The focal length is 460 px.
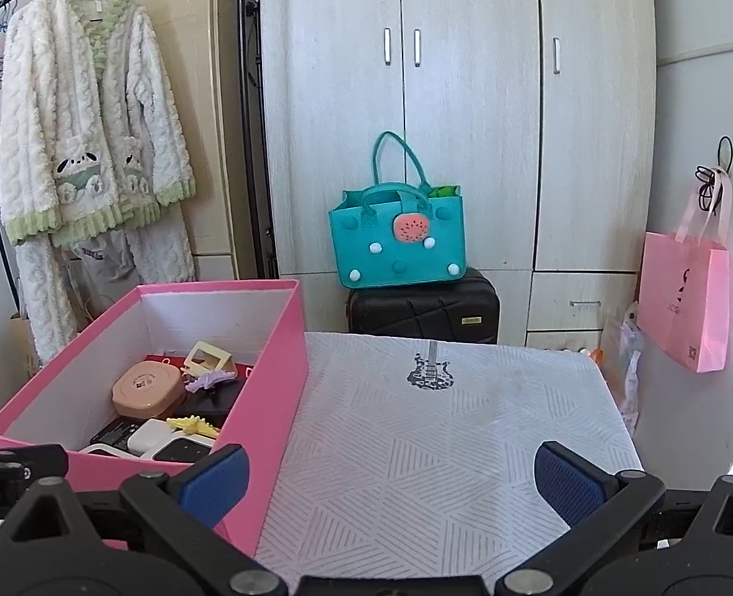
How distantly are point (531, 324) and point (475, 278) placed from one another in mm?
297

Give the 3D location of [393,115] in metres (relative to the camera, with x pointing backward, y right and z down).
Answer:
(-1.100, 0.063, -0.459)

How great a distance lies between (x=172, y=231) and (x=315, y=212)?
0.44 meters

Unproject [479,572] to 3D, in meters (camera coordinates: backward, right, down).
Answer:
(-0.268, 0.076, 0.184)

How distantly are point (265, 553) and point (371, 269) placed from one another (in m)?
0.82

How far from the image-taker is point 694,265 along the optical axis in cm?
80.3

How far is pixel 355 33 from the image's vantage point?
1.02 m

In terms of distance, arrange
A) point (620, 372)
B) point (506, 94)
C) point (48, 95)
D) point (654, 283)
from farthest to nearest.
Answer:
point (620, 372) → point (506, 94) → point (654, 283) → point (48, 95)

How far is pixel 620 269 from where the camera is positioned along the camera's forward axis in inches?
47.73

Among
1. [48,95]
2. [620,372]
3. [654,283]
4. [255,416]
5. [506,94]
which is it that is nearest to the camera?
[255,416]

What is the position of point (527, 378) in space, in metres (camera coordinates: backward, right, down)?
(-0.488, 0.179, 0.087)

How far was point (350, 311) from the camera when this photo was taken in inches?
42.19

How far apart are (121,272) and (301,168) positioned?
0.74 m

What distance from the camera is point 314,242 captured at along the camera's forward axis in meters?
1.23

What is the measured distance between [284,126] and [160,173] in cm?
34.9

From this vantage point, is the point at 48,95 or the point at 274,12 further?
the point at 274,12

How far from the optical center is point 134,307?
1.607ft

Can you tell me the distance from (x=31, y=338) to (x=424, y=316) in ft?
3.92

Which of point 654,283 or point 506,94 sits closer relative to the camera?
point 654,283

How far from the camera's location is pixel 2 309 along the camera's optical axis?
1.22 m

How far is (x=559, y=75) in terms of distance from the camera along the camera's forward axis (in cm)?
102.5

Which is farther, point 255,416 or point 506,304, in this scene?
point 506,304

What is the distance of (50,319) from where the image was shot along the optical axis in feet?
2.93
